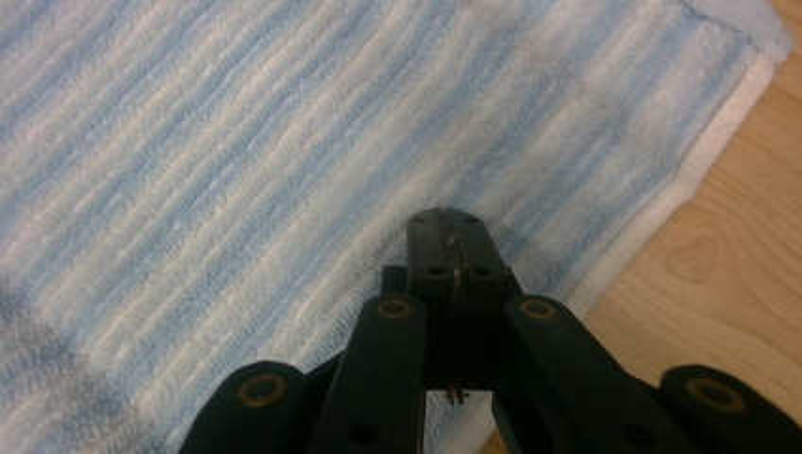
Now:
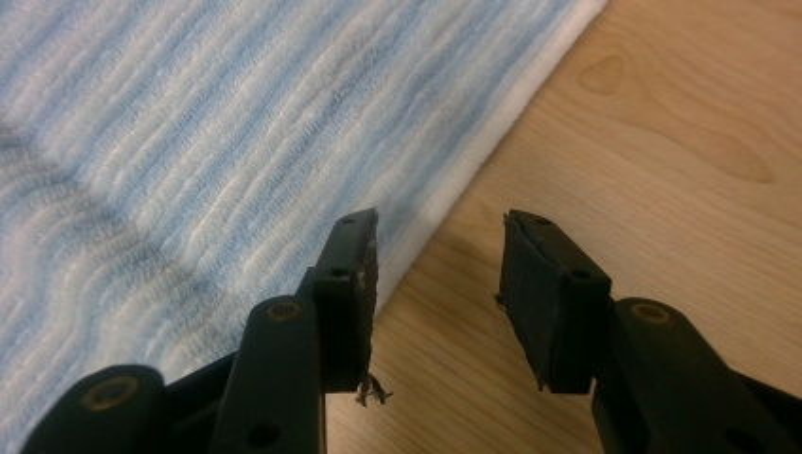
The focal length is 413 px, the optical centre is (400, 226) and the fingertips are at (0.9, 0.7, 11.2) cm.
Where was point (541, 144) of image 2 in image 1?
[621, 338]
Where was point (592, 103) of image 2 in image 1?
[679, 292]
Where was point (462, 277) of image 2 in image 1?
out of view
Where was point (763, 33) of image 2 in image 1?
out of view
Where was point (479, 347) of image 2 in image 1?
out of view
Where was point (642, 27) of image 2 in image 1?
[741, 205]
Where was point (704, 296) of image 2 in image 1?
out of view
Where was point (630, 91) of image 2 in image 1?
[724, 282]
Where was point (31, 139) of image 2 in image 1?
[22, 297]
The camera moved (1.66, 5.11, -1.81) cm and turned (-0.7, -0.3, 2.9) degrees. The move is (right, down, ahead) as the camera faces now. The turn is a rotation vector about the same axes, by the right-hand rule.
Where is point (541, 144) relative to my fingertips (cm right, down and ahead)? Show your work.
Same point in image 1: (621, 338)
Lens distortion: small
Without the rotation = (621, 338) rotated by (0.7, 0.3, -2.9) degrees = (628, 322)
Disparity in y = 322 − 144 = 178 px
Pixels from centre = 322 − 226 = 96 px
Depth = (focal length × move down − pixels from centre × move ahead) ÷ disparity = (413 × 5.11 − 96 × (-1.81)) ÷ 178 = (2110.43 − (-173.76)) ÷ 178 = 2284.19 ÷ 178 = 12.8 cm
Right of the camera = (x − centre x) × depth ÷ focal length = (541 − 400) × 12.8 ÷ 413 = 4.4 cm
Down from the camera = (y − centre y) × depth ÷ focal length = (144 − 226) × 12.8 ÷ 413 = -2.5 cm
From the fingertips = (right, down, depth) − fingertips = (4.4, -2.5, 12.8) − (0.9, 0.7, 11.2) = (3.5, -3.2, 1.6) cm
Would closing now pinch that exact spot? no
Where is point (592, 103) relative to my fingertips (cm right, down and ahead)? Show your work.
Same point in image 1: (679, 292)
Lens distortion: small
Without the rotation = (679, 292) rotated by (0.7, 0.3, -2.9) degrees = (685, 273)
Disparity in y = 273 − 103 = 170 px
Pixels from centre = 273 − 226 = 47 px
Depth = (focal length × move down − pixels from centre × move ahead) ÷ disparity = (413 × 5.11 − 47 × (-1.81)) ÷ 170 = (2110.43 − (-85.07)) ÷ 170 = 2195.5 ÷ 170 = 12.9 cm
Right of the camera = (x − centre x) × depth ÷ focal length = (592 − 400) × 12.9 ÷ 413 = 6.0 cm
Down from the camera = (y − centre y) × depth ÷ focal length = (103 − 226) × 12.9 ÷ 413 = -3.8 cm
From the fingertips = (right, down, depth) − fingertips = (6.0, -3.8, 12.9) − (0.9, 0.7, 11.2) = (5.1, -4.5, 1.7) cm
Would closing now pinch that exact spot? no
